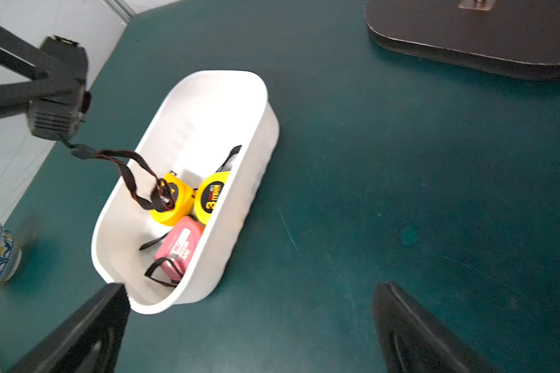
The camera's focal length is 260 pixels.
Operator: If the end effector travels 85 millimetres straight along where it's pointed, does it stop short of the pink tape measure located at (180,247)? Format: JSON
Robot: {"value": true}
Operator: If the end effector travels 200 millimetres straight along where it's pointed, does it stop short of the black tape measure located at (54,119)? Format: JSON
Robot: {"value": false}
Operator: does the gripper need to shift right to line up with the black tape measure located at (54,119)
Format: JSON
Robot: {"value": false}
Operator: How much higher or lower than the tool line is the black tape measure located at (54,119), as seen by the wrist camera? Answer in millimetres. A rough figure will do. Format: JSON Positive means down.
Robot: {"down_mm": -29}
